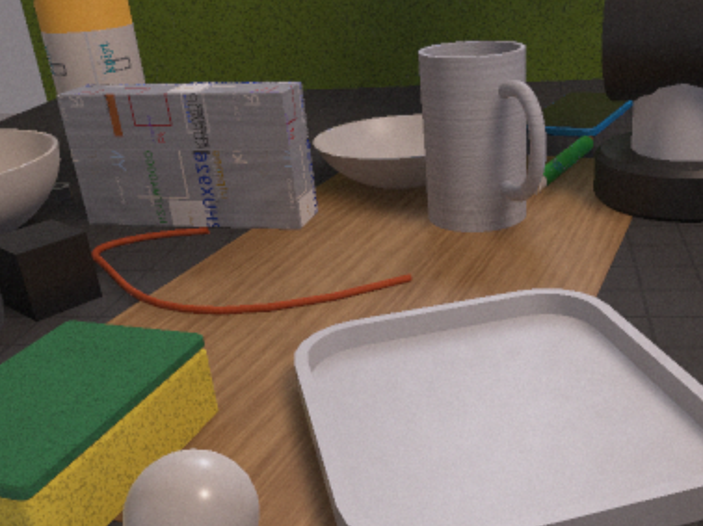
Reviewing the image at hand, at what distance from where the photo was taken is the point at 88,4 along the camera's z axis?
66.6cm

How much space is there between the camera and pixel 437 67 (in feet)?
1.705

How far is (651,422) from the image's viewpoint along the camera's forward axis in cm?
32.1

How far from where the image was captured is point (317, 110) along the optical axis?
951 mm

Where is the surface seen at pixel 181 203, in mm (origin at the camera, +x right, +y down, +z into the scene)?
(-119, -41, 607)

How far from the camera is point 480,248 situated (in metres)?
0.522

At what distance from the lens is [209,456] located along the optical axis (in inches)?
10.57

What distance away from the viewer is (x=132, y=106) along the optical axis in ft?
1.930

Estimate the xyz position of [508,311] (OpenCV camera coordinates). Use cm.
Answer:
(8.0, 2.5, 41.8)

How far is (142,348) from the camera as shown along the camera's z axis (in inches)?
13.73

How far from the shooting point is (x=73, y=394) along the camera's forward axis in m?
0.318

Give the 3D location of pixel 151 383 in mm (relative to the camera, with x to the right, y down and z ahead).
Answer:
(-76, 47, 324)
